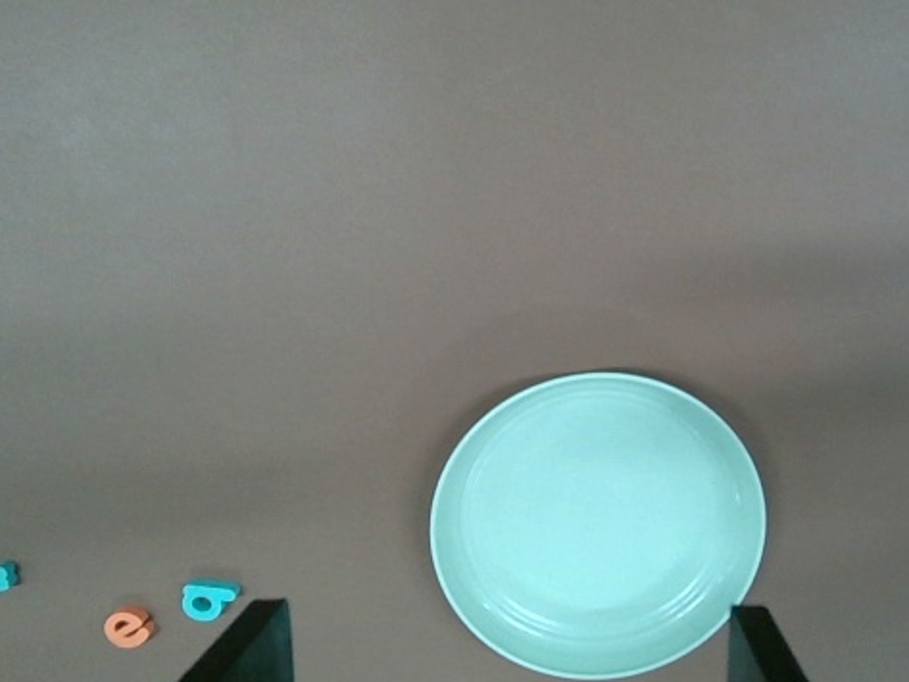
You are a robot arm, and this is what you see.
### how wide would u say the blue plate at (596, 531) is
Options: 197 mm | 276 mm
197 mm

